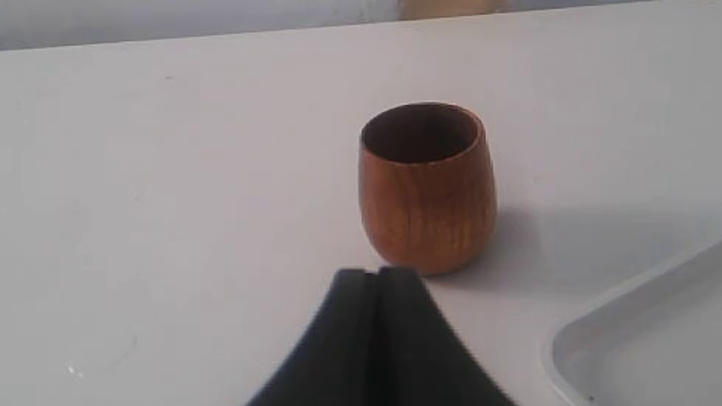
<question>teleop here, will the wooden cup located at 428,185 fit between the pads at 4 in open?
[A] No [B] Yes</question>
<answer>[B] Yes</answer>
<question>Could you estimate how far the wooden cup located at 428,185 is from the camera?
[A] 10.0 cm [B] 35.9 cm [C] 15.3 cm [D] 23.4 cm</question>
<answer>[B] 35.9 cm</answer>
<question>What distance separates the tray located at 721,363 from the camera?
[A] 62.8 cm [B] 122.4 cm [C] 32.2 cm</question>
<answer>[C] 32.2 cm</answer>
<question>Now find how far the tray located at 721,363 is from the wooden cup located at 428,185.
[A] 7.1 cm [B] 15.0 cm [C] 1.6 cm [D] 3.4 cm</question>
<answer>[B] 15.0 cm</answer>
